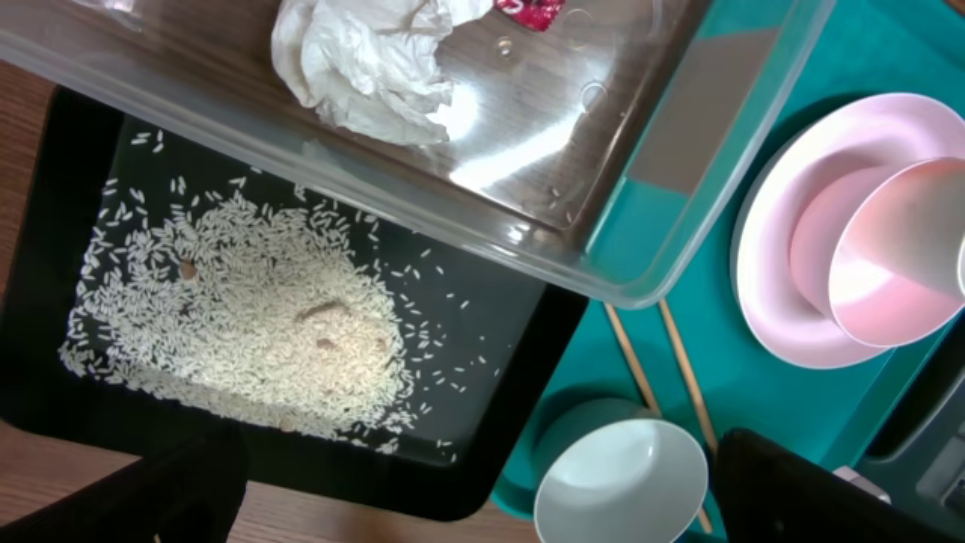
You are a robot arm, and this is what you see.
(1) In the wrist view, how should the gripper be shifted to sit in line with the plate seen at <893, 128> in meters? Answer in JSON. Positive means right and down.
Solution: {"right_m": 0.259, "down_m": -0.019}
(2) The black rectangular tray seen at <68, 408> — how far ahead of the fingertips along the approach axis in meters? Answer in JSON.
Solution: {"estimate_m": 0.142}
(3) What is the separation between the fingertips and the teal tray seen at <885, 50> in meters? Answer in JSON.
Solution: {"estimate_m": 0.376}
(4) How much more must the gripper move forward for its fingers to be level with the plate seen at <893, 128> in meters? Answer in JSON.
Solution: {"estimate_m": 0.246}
